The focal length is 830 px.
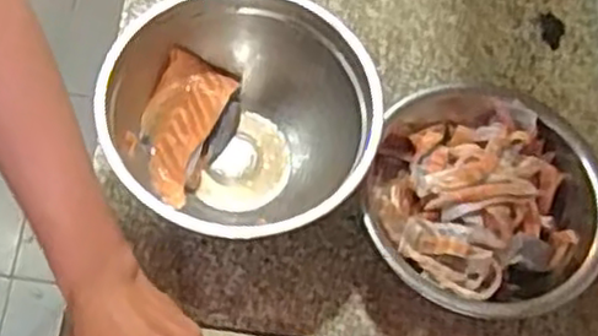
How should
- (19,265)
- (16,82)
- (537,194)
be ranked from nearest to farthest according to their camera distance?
(16,82) < (537,194) < (19,265)

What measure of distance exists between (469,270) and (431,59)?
8.97 inches

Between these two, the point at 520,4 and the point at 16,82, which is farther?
the point at 520,4

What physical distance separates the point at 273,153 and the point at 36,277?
41.53 inches

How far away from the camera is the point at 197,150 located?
70.4cm

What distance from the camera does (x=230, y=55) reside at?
71.4 cm

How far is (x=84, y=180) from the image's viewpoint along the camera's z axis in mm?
546

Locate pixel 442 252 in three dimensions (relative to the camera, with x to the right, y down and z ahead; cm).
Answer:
(10.6, 6.3, 64.7)

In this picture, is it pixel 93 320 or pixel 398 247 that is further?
pixel 398 247

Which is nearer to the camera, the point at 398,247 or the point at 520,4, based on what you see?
the point at 398,247

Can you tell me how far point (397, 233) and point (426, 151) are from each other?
0.07 metres

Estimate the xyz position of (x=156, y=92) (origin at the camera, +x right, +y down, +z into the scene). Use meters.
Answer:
(-0.122, -0.065, 0.701)

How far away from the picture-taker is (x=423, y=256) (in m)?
0.65

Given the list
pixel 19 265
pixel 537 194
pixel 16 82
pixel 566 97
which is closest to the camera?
pixel 16 82

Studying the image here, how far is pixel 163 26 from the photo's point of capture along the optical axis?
68.6 cm

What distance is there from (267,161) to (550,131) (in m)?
0.23

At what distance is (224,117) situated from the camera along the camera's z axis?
0.71m

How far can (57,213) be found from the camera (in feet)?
1.77

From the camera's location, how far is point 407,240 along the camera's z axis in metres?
0.67

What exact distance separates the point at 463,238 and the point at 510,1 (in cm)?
28.6

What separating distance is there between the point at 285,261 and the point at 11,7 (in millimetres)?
310

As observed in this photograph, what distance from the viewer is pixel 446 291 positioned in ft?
2.12

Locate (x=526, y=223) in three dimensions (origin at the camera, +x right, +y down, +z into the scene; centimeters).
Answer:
(17.2, 4.2, 66.8)
